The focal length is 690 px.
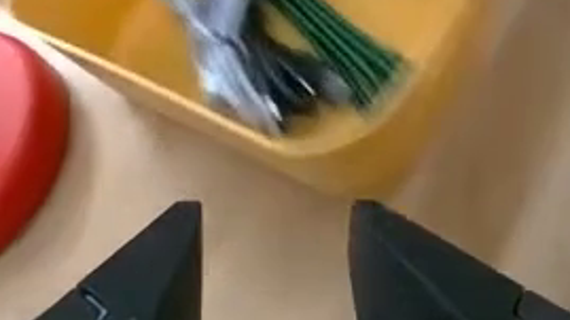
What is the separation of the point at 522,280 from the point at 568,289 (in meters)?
0.016

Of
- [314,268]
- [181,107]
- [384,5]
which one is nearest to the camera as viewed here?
[181,107]

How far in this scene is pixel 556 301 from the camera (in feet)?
0.853

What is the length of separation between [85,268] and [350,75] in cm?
15.4

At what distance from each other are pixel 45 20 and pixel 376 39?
0.161 m

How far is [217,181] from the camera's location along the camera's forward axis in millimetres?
324

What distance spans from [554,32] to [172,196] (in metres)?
0.187

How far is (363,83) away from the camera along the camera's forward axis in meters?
0.306

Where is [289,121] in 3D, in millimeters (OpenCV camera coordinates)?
(1, -18, 315)

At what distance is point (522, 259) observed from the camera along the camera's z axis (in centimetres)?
27.0

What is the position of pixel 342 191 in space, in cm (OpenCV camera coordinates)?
(2.3, 1.3, 28.5)

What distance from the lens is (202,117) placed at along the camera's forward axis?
0.811ft

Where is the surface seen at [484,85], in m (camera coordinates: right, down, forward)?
(0.086, -0.033, 0.306)

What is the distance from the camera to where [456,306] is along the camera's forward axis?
0.245 feet

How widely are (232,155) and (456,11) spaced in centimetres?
13.4

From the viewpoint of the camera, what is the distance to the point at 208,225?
0.315 meters

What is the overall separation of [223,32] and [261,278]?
0.366ft

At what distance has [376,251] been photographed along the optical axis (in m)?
0.094

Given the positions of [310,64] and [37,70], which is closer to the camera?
[310,64]

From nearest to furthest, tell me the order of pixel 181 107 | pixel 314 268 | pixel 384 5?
pixel 181 107, pixel 314 268, pixel 384 5

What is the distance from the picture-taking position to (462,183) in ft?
0.949

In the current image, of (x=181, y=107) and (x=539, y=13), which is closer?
(x=181, y=107)

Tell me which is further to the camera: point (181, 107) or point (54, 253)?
point (54, 253)
